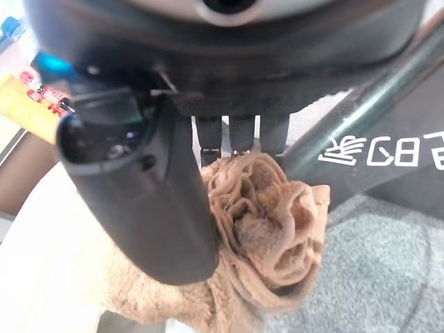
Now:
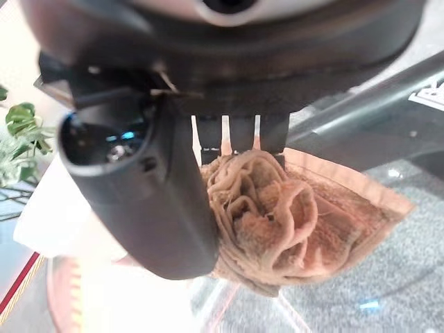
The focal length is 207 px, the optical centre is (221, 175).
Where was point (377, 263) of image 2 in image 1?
[369, 305]
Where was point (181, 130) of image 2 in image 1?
on the gripper
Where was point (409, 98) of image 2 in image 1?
[320, 157]
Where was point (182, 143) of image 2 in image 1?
on the gripper
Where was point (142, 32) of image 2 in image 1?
on the gripper
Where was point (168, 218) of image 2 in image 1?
on the gripper
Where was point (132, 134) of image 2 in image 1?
moved
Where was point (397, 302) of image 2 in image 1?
out of view
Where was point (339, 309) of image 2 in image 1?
out of view
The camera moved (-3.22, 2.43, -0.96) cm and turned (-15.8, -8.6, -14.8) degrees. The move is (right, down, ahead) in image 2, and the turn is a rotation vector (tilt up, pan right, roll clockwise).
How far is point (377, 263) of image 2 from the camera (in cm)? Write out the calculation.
In image 1: (369, 305)
Lens distortion: small
Without the rotation = (369, 305) rotated by (15.8, 8.6, 14.8) degrees = (363, 279)
Shift in y = 279 − 263 = 16 px
Pixels from centre = 279 − 175 = 104 px
Depth = (focal length × move down − pixels from centre × move ahead) / shift = (207 × 2.43 − 104 × (-0.96)) / 16 = (503.01 − (-99.84)) / 16 = 602.85 / 16 = 37.7 cm
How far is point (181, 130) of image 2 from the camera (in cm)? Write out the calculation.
In image 1: it moves with the camera, so can't triangulate
Estimated depth ≈ 6.6 cm
